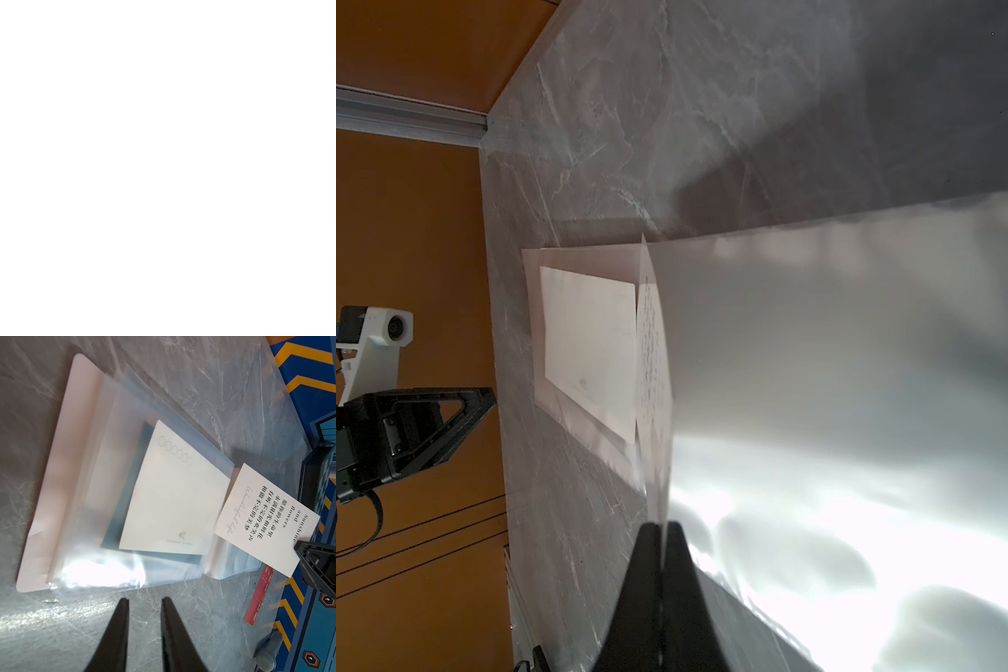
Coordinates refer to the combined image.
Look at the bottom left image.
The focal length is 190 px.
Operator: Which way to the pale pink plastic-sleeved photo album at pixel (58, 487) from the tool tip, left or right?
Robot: Left.
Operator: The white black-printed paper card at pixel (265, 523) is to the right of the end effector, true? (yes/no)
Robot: Yes.
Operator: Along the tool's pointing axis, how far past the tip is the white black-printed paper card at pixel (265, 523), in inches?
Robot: Approximately 6.0 in.
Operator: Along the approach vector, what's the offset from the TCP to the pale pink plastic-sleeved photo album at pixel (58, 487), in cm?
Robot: Approximately 5.3 cm.
